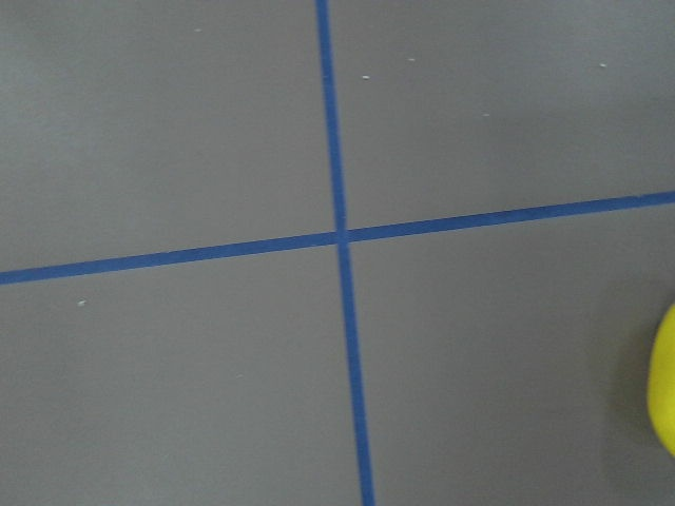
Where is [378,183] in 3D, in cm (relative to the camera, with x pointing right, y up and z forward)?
(3.2, 5.7, 38.9)

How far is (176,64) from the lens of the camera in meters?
0.40

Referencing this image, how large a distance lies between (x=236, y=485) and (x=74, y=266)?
215 millimetres

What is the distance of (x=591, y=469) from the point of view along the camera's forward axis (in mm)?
369

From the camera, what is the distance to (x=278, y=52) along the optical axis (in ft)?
1.31

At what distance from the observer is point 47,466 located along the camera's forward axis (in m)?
0.38

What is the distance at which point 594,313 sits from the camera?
1.238 feet

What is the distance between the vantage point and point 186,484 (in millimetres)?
376

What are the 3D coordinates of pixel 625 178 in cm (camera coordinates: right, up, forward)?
(22.7, 6.0, 38.4)

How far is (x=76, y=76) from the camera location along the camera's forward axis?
40.2 cm

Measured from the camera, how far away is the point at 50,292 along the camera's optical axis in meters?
0.39

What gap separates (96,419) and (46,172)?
202 mm

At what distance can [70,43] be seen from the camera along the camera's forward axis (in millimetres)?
404

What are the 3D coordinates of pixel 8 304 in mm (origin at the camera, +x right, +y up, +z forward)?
(-262, -39, 389)

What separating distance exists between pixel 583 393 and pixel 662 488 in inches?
3.57

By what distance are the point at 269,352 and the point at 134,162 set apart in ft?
0.61

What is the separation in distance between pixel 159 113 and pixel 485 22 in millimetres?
274

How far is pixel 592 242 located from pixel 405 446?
0.702ft
